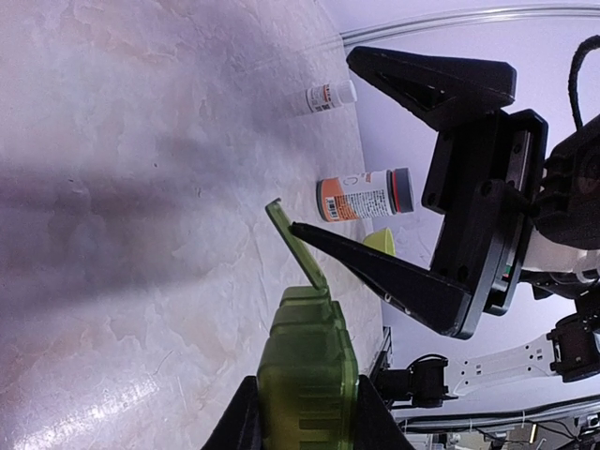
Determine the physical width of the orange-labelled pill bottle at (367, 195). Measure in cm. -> Best guess: 4.9 centimetres.
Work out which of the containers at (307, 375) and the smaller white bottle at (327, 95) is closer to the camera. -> It's the containers.
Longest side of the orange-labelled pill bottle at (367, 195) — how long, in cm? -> Maybe 10.9 centimetres.
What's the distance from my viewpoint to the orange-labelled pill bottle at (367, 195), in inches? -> 14.2 inches, roughly.
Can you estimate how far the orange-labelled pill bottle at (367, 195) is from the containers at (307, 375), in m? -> approx 0.306 metres
